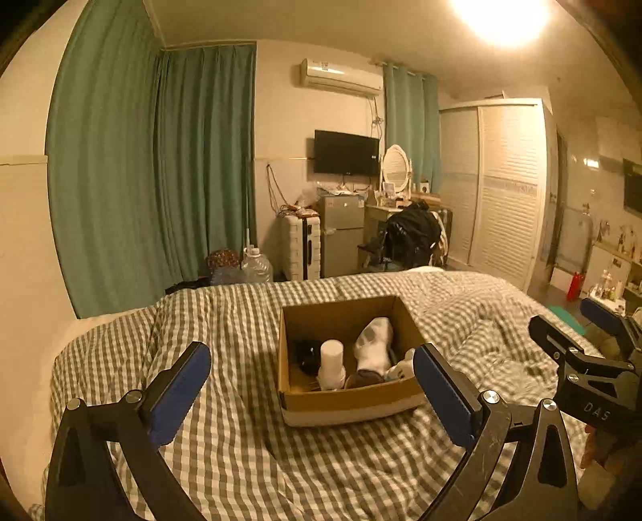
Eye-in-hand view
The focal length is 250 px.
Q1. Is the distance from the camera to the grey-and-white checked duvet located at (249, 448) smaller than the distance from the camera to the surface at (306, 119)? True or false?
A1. True.

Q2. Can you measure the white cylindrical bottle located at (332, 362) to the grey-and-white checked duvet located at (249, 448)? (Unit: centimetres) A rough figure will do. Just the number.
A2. 17

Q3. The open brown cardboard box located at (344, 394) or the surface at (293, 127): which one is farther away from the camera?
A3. surface at (293, 127)

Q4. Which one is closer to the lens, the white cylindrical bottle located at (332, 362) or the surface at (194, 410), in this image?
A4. surface at (194, 410)

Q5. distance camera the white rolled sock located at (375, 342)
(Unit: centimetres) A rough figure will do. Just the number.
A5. 40

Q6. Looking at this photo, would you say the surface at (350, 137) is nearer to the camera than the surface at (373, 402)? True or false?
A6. False.

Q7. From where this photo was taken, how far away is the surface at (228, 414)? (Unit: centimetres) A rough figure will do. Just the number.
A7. 30

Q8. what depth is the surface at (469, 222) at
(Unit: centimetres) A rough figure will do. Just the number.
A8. 238

